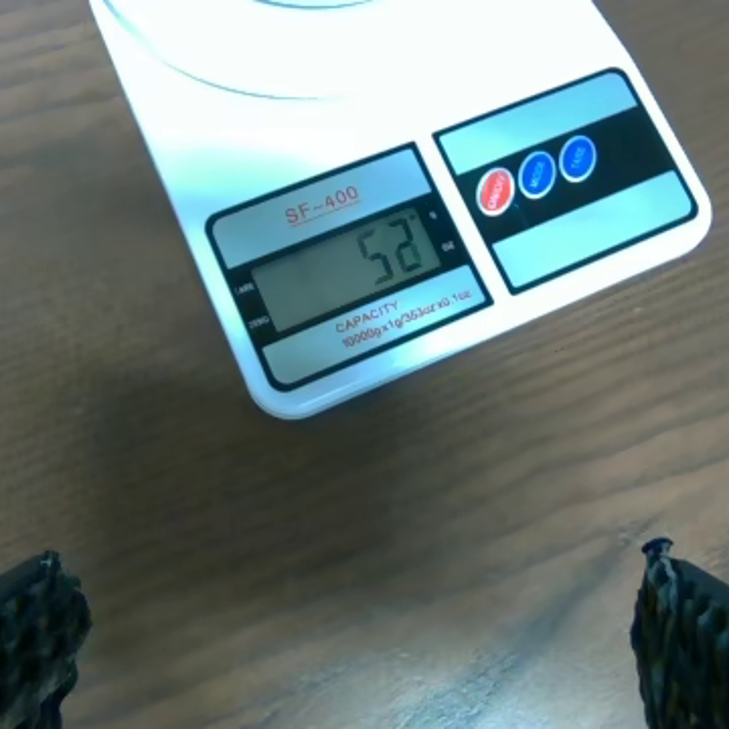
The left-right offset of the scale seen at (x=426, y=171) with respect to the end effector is 2.0cm right.
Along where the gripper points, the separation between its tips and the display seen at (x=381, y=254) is 11.5cm.
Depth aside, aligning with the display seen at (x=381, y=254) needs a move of 0.7cm right and 1.7cm up.
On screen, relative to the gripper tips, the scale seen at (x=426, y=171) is higher.
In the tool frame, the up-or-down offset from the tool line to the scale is 3.8cm up.
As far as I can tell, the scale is 19.7cm from the camera.
